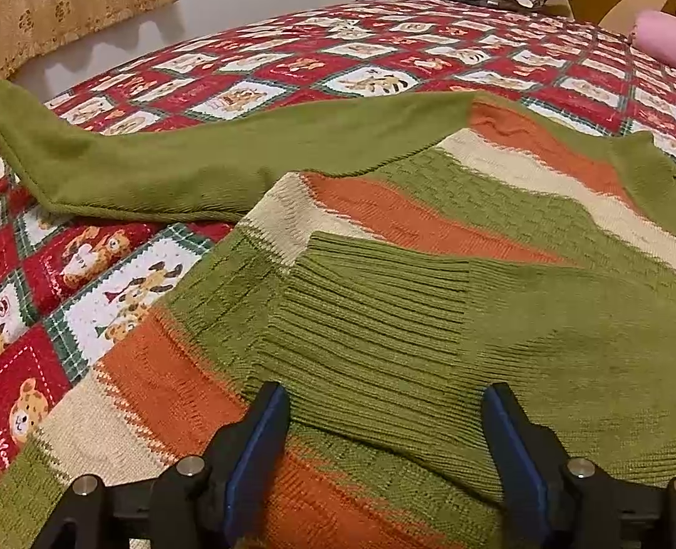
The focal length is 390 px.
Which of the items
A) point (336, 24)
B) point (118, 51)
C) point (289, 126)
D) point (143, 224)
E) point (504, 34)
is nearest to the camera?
point (143, 224)

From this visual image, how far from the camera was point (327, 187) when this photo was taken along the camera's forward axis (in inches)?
7.31

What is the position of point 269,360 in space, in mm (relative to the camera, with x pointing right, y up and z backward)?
(-23, -28, -123)

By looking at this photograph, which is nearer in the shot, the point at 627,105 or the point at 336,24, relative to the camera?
the point at 627,105

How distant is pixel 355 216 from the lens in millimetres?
171

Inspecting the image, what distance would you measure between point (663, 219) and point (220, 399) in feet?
0.84

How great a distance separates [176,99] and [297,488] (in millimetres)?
433

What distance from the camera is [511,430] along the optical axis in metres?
0.08

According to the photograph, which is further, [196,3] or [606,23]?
[196,3]

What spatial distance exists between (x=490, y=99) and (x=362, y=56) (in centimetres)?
22.7

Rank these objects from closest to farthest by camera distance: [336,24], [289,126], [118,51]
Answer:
[289,126]
[336,24]
[118,51]

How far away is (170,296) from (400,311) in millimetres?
89

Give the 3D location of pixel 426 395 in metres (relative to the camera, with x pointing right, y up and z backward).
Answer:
(0.026, -0.037, -0.110)

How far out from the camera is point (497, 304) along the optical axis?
0.428 ft

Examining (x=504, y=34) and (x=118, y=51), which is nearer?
(x=504, y=34)

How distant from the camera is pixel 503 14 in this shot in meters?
0.86

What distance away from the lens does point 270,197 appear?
170 millimetres

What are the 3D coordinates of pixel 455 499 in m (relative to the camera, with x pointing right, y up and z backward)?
(0.030, -0.061, -0.088)

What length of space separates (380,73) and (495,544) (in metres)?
0.41

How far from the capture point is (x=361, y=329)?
0.13 meters

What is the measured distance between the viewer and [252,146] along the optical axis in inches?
9.84

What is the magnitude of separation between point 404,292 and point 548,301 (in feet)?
0.18

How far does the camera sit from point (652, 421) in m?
0.09
